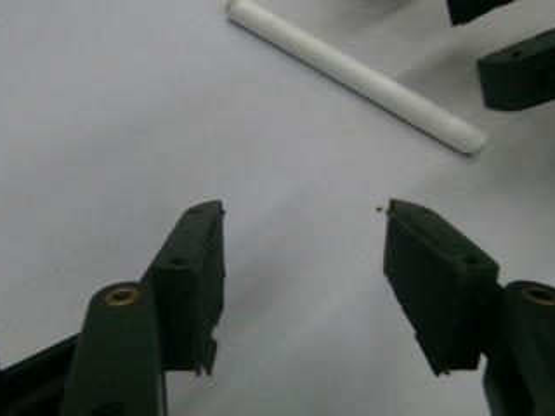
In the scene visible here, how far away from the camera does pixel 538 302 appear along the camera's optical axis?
0.064 m

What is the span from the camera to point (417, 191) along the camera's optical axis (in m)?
0.167

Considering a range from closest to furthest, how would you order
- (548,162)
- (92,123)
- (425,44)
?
(92,123) → (548,162) → (425,44)

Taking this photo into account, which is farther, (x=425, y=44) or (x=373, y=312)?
(x=425, y=44)

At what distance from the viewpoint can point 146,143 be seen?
158 millimetres

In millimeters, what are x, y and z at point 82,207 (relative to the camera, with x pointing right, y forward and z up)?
(-74, 141, 0)

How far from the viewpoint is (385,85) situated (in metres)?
0.186

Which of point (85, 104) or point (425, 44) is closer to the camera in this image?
point (85, 104)

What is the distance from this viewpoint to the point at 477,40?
226 mm

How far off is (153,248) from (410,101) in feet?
0.448

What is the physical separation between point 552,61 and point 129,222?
157mm

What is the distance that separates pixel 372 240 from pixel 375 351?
1.67 inches

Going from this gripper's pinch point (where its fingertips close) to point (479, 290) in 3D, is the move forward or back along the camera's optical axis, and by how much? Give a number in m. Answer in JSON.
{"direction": "back", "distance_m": 0.045}

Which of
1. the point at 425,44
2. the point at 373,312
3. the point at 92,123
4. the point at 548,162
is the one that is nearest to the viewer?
the point at 373,312

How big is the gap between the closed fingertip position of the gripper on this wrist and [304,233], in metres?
0.036

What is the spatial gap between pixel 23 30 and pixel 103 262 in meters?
0.131

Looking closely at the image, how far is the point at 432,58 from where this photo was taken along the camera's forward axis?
0.696ft

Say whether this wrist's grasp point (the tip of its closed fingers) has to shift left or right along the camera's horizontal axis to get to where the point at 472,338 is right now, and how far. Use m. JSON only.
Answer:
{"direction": "right", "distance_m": 0.031}

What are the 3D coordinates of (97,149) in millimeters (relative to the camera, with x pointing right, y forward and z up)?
(-74, 153, 24)

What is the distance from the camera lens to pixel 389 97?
0.185m

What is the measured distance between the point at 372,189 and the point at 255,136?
56 mm

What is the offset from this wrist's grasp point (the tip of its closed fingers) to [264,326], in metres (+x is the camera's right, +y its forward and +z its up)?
(-0.011, 0.017, -0.034)

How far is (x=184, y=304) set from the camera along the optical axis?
2.82 inches

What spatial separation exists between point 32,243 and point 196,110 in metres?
0.086

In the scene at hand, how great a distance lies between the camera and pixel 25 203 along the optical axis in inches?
5.43

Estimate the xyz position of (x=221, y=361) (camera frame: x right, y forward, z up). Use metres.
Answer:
(-0.019, 0.123, -0.051)

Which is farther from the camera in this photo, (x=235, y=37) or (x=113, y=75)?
(x=235, y=37)
